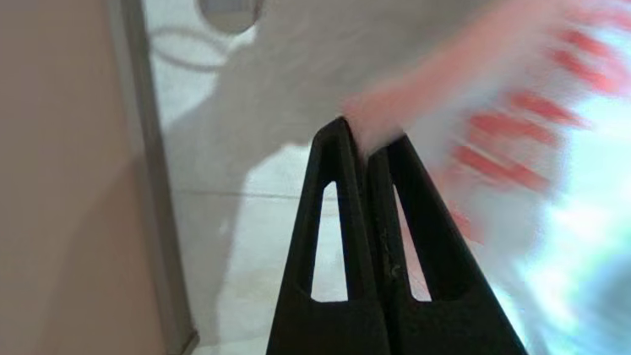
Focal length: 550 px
[INFO] front-most of the point at (431, 20), the point at (231, 188): The point at (431, 20).
[INFO] distance camera to the point at (116, 281): 0.493 m.
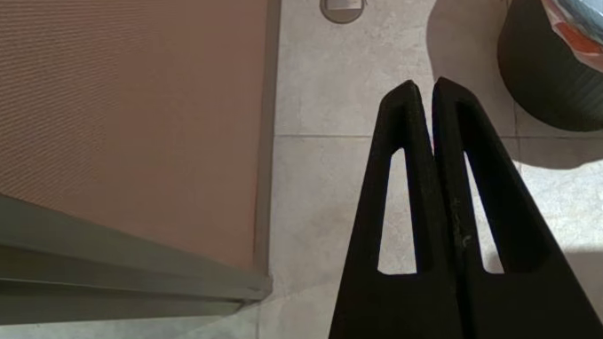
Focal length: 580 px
[INFO] front-most of the point at (191, 177), the point at (38, 335): The point at (191, 177).
[INFO] distance camera to the point at (217, 321): 0.687 m.
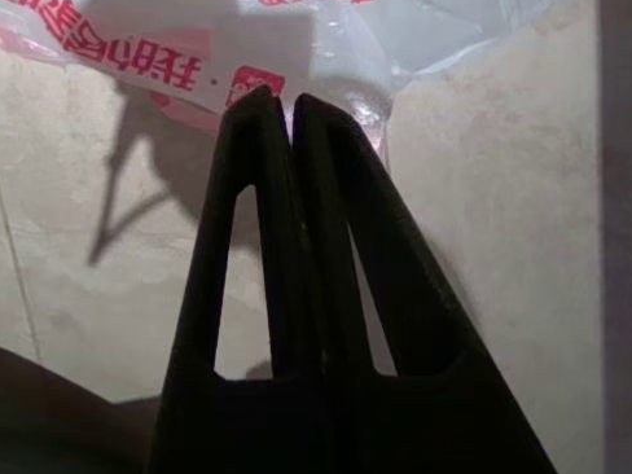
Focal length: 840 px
[INFO] distance camera to the point at (22, 290): 0.662 m.
